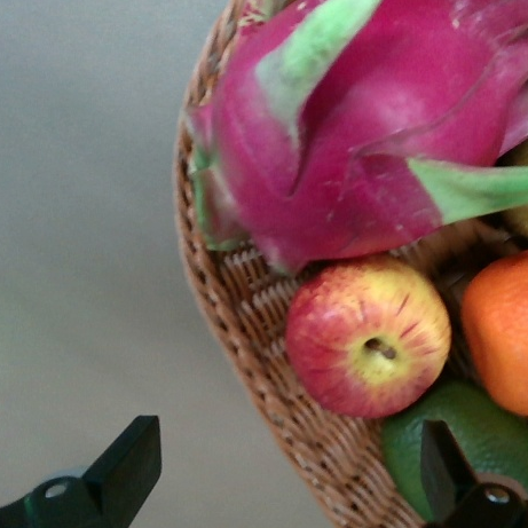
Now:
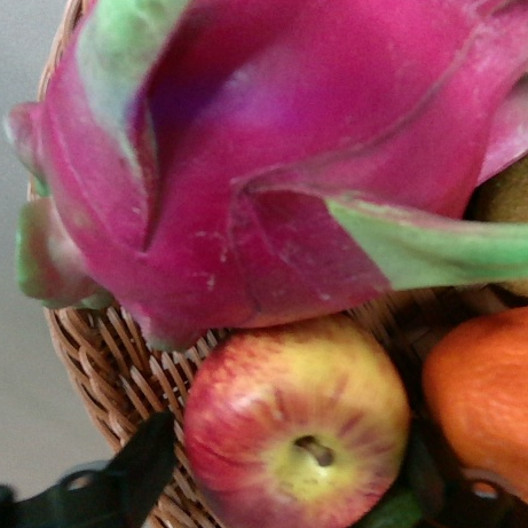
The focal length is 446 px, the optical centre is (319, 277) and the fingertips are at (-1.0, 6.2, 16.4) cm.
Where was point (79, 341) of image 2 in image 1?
[208, 279]
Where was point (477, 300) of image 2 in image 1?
[500, 249]
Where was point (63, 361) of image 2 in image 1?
[196, 295]
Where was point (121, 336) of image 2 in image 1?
[235, 277]
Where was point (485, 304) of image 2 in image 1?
[506, 250]
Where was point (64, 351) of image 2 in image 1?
[196, 287]
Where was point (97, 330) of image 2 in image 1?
[219, 271]
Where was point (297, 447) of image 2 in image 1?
[367, 347]
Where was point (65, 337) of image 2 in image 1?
[197, 276]
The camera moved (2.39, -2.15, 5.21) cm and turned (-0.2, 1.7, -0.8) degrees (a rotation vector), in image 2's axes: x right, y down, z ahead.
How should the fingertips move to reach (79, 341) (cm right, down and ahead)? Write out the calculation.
Match in image 1: (208, 279)
Lens distortion: small
Without the rotation = (208, 279) rotated by (0.2, -1.7, 0.8) degrees = (194, 276)
Parallax in x = 194 − 79 = 115 px
Pixels from centre = 194 − 319 = -125 px
Depth = (focal length × move right − pixels from centre × move ahead) ÷ parallax = (446 × 2.39 − (-125) × 5.21) ÷ 115 = (1065.94 − (-651.25)) ÷ 115 = 1717.19 ÷ 115 = 14.9 cm
Right of the camera = (x − centre x) × depth ÷ focal length = (79 − 319) × 14.9 ÷ 446 = -8.0 cm
Down from the camera = (y − centre y) × depth ÷ focal length = (341 − 277) × 14.9 ÷ 446 = 2.1 cm
Offset = (right, down, depth) − fingertips = (-8.0, 2.1, 14.9) − (-1.0, 6.2, 16.4) = (-7.0, -4.1, -1.5) cm
Would the fingertips close on that exact spot? no
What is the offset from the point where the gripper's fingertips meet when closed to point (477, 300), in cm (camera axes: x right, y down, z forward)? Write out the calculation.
Match in image 1: (500, 249)
Lens distortion: small
Without the rotation = (500, 249) rotated by (0.2, -1.7, 0.8) degrees = (485, 250)
Parallax in y = 250 − 300 = -50 px
Pixels from centre = 250 − 277 = -27 px
Depth = (focal length × move down − pixels from centre × move ahead) ÷ parallax = (446 × (-2.15) − (-27) × 5.21) ÷ (-50) = (-958.9 − (-140.67)) ÷ (-50) = -818.23 ÷ (-50) = 16.4 cm
Right of the camera = (x − centre x) × depth ÷ focal length = (477 − 319) × 16.4 ÷ 446 = 5.8 cm
Down from the camera = (y − centre y) × depth ÷ focal length = (300 − 277) × 16.4 ÷ 446 = 0.8 cm
Offset = (right, down, depth) − fingertips = (5.8, 0.8, 16.4) − (-1.0, 6.2, 16.4) = (6.8, -5.4, 0.0) cm
Would the fingertips close on that exact spot? no
